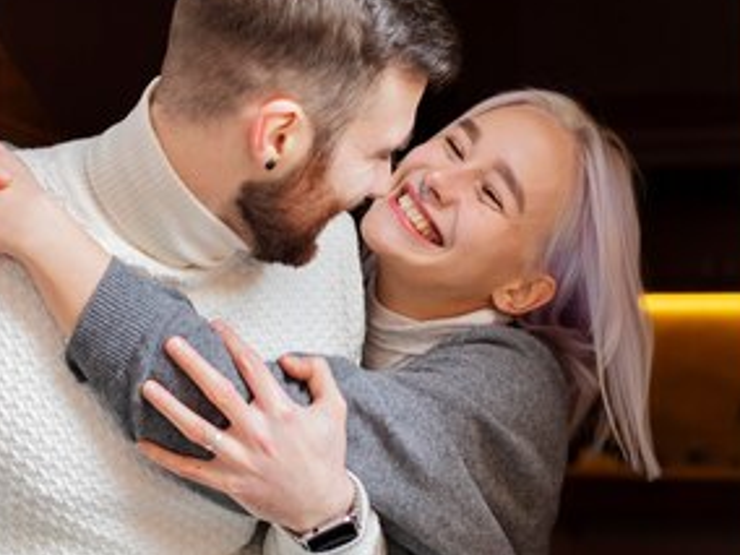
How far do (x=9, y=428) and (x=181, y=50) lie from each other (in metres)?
0.34

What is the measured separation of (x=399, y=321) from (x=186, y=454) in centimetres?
46

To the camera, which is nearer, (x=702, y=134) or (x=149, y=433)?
(x=149, y=433)

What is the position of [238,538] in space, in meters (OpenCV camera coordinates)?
(-0.11, 0.23, 1.43)

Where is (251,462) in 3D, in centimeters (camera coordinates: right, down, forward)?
(-9, 14, 129)

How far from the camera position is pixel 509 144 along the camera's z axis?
1741mm

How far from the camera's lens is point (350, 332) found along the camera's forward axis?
5.28ft

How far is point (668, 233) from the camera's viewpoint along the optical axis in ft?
12.2

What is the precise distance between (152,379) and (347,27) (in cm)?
33

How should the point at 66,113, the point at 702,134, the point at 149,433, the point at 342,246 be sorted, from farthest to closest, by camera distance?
the point at 702,134 → the point at 66,113 → the point at 342,246 → the point at 149,433

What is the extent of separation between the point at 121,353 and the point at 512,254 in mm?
577

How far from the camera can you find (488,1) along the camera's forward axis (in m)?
3.51

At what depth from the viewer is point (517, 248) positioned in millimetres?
1727

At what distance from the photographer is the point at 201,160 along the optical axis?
1.35 meters

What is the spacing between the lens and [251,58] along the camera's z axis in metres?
1.32

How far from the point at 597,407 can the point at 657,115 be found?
1.11 metres

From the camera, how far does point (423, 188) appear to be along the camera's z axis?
171cm

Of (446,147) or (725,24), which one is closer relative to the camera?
(446,147)

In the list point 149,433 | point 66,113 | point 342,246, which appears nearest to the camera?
point 149,433

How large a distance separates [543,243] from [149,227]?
1.68 ft

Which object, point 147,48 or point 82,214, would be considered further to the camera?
point 147,48

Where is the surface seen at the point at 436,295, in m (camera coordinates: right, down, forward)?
(0.07, 0.02, 1.71)

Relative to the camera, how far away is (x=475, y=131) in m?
1.76
